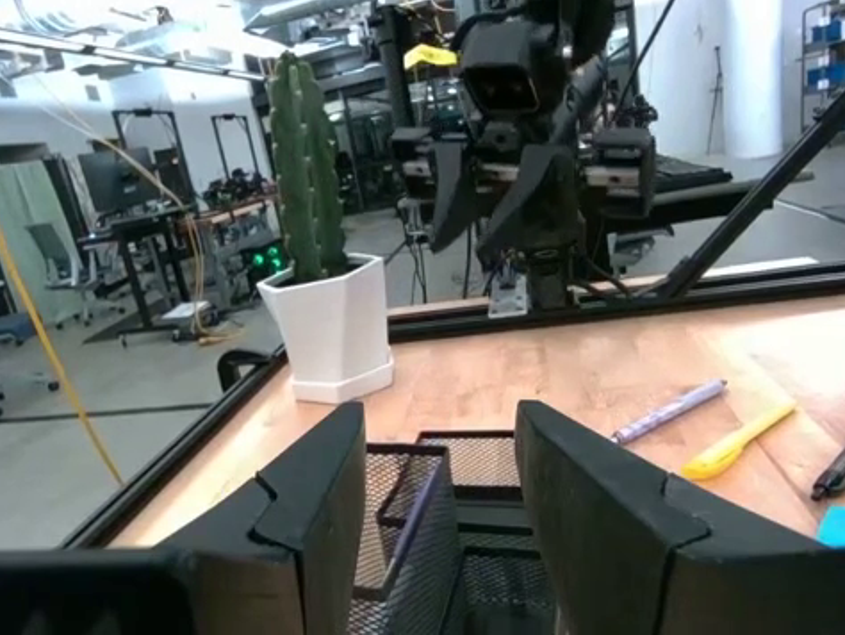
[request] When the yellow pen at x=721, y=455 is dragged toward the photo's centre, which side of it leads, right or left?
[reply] left
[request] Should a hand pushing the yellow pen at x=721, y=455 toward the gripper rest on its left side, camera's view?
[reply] no
